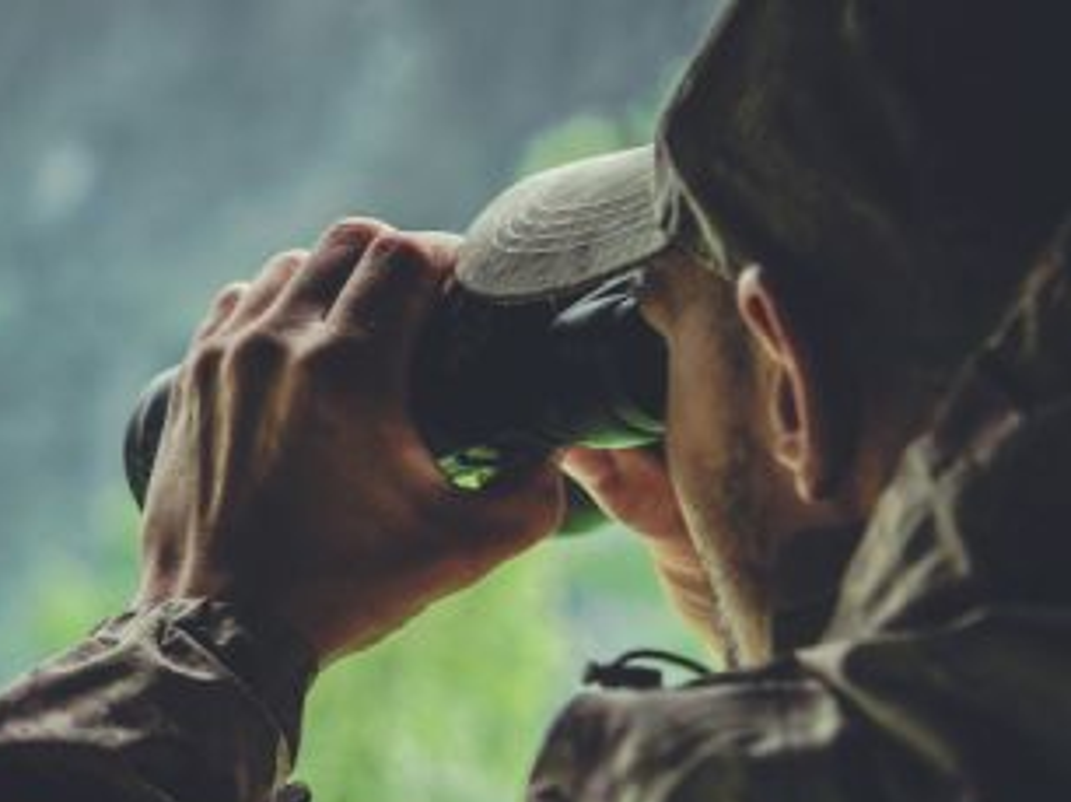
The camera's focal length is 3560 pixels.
Checking: how far is the cap brim from my camera right now? Answer in mm.
About 976 millimeters.
How much distance separates the camera from the binoculars at pixel 502,386? Answer in mm.
About 1007 millimeters.
